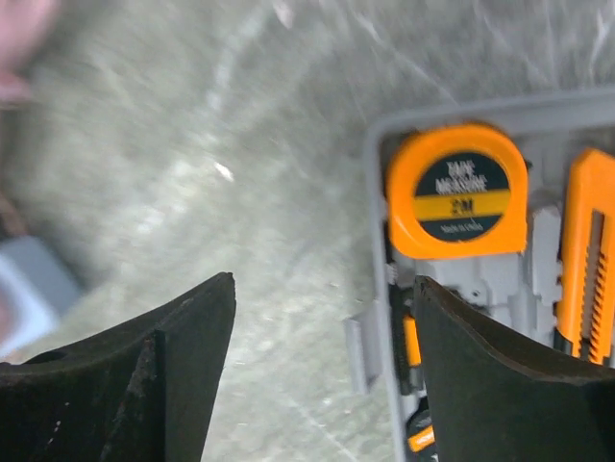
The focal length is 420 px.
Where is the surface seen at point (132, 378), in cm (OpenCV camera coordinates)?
(-3.2, 2.7, 7.8)

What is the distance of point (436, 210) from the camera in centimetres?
17.2

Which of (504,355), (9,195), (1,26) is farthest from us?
(9,195)

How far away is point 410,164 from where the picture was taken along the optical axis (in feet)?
0.55

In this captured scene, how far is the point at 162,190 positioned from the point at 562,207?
0.19 m

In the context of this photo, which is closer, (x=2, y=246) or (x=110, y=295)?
(x=2, y=246)

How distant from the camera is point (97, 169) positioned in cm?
20.1

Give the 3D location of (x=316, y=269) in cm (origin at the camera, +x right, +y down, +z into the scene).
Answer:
(0.5, 1.9, 21.3)

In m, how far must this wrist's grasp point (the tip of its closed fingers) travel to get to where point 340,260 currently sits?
0.06

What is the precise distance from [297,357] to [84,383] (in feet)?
0.57

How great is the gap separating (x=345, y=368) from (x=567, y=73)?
18.4 cm

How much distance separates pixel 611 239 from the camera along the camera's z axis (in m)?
0.18

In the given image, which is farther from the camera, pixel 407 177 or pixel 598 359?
pixel 598 359

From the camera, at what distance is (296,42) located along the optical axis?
17.9cm

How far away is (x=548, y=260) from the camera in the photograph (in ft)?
0.61

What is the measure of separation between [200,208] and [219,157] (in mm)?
27

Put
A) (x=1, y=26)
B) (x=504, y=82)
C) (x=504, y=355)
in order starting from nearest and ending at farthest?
(x=504, y=355) → (x=1, y=26) → (x=504, y=82)

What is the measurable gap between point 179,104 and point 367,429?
20.5 cm

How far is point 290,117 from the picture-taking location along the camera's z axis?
190 mm

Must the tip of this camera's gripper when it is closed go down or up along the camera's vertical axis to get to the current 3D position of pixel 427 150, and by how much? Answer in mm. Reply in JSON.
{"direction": "up", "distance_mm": 50}

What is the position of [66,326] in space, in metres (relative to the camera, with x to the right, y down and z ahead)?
(-0.127, 0.051, 0.229)

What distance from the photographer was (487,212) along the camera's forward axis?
17.1cm

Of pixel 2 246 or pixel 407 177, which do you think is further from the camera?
pixel 2 246

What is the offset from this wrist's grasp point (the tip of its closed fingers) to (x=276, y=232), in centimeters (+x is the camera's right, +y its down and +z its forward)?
(-2.0, -1.7, 5.8)

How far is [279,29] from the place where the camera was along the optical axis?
178mm

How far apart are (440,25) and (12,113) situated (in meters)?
0.19

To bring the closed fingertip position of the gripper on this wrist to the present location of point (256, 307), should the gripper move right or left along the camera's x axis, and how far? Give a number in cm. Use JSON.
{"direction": "left", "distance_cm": 3.2}
